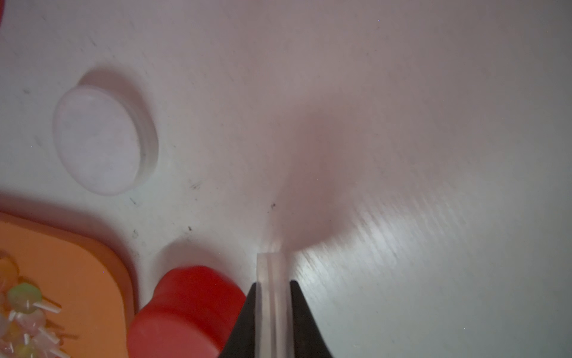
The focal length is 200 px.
**How far is the spot at pixel (250, 241) from the spot at pixel (111, 206) in millimeters?**
97 millimetres

**How far does the camera sit from the spot at pixel (341, 324) in millimeters?**
120 millimetres

**How far does the spot at pixel (298, 268) lie from the point of view of this shot in millimeters?**
117 millimetres

**From the camera's point of view, is the spot at pixel (149, 266) or the spot at pixel (492, 182) farther away?**
the spot at pixel (149, 266)

**Tell me the distance between the spot at pixel (492, 182) and the spot at pixel (40, 168). In millimeters, please.**
264 millimetres

**How long would a straight line from the spot at pixel (149, 266) to the spot at pixel (341, 324) be in millimeters?**
131 millimetres

**I'd like the distance from the camera to the spot at pixel (250, 241). In millimeters, please.**
119 millimetres

**From where this photo was taken, how far away is the spot at pixel (40, 168) in millimeters?**
138 millimetres

